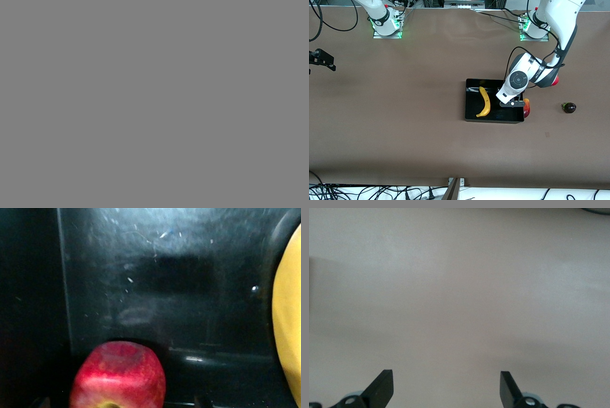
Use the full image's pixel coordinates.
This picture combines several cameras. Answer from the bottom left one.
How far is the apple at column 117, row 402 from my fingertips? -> 0.013 meters
